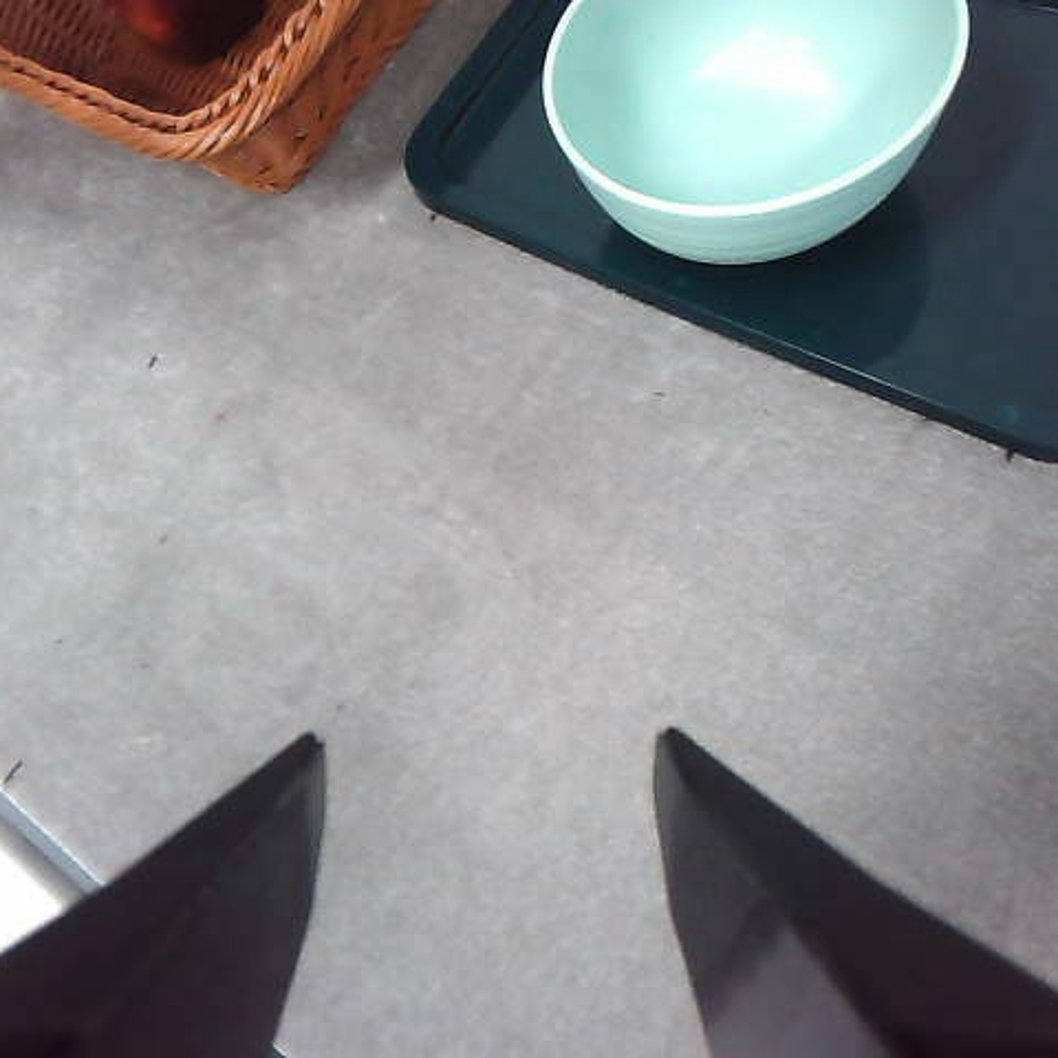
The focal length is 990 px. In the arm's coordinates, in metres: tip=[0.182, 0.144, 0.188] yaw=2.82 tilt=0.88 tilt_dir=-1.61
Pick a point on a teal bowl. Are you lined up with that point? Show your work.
Teal bowl: pixel (739, 131)
Where the gripper would land, going straight down: (679, 903)
Offset right in the picture ≈ 0.043 m
Offset up in the picture ≈ 0.251 m
Picture right, in the arm's axes = (cos(yaw), sin(yaw)) = (cos(2.82), sin(2.82)) = (-0.949, 0.316)
Picture up, in the arm's axes = (-sin(yaw), cos(yaw)) = (-0.316, -0.949)
Move = offset right × picture right + offset up × picture up = 0.043 × (-0.949, 0.316) + 0.251 × (-0.316, -0.949) = (-0.120, -0.225) m
New position = tip + move = (0.182, 0.144) + (-0.120, -0.225) = (0.062, -0.081) m
Distance to move = √((-0.120)² + (-0.225)²) = 0.255 m
Lined up (within 0.02 m)? 0.255 ≥ 0.02, so no
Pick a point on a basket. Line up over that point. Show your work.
Basket: pixel (254, 115)
Where the gripper would land, going straight down: (679, 903)
Offset right in the picture ≈ -0.113 m
Offset up in the picture ≈ 0.248 m
Picture right, in the arm's axes = (cos(yaw), sin(yaw)) = (cos(2.82), sin(2.82)) = (-0.949, 0.316)
Picture up, in the arm's axes = (-sin(yaw), cos(yaw)) = (-0.316, -0.949)
Move = offset right × picture right + offset up × picture up = -0.113 × (-0.949, 0.316) + 0.248 × (-0.316, -0.949) = (0.029, -0.271) m
New position = tip + move = (0.182, 0.144) + (0.029, -0.271) = (0.211, -0.127) m
Distance to move = √(0.029² + (-0.271)²) = 0.273 m
Already lined up (within 0.02 m)? 0.273 ≥ 0.02, so no
